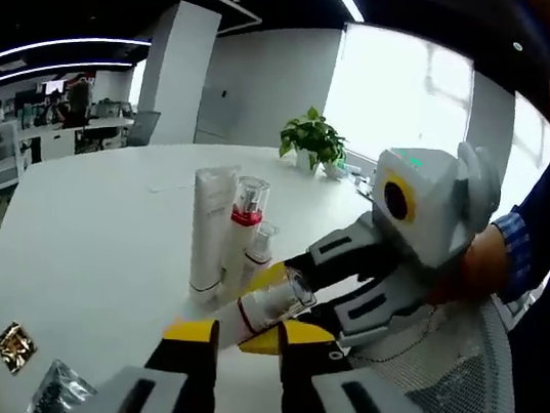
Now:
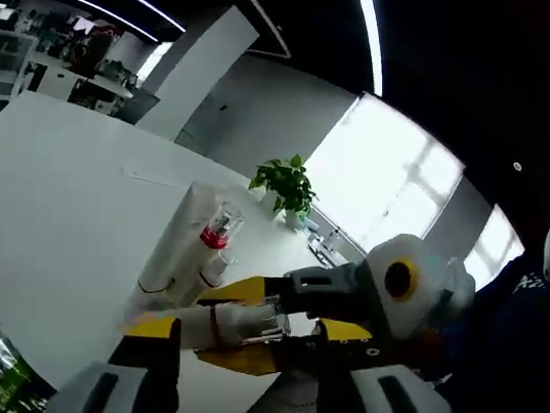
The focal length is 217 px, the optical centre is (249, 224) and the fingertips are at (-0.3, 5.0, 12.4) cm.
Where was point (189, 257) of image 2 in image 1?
[231, 243]
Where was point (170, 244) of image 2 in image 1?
[202, 239]
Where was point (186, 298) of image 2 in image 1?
[242, 284]
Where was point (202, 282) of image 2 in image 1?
[250, 263]
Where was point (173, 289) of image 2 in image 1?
[227, 278]
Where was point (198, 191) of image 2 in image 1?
[208, 177]
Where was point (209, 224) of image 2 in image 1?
[236, 205]
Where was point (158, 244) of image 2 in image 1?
[193, 242]
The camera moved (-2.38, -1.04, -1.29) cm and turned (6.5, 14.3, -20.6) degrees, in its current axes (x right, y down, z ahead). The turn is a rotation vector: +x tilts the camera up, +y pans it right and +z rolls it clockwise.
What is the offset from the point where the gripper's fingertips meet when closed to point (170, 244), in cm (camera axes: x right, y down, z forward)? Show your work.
Same point in image 1: (202, 239)
Lens distortion: too large to triangulate
Depth ≈ 21.2 cm
Right of the camera ≈ -8.1 cm
Down from the camera ≈ 2.0 cm
Offset = (right, down, depth) − fingertips = (-8.1, 2.0, 21.2) − (-0.3, 5.0, 12.4) = (-7.8, -3.0, 8.8) cm
If I closed now, would that point be between the fingertips? no
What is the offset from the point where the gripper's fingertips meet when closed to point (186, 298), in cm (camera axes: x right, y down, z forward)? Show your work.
Same point in image 1: (242, 284)
Lens distortion: too large to triangulate
Depth ≈ 27.2 cm
Right of the camera ≈ -8.5 cm
Down from the camera ≈ 10.0 cm
Offset = (right, down, depth) − fingertips = (-8.5, 10.0, 27.2) − (-0.3, 5.0, 12.4) = (-8.2, 5.0, 14.8) cm
If I closed now, would that point be between the fingertips? no
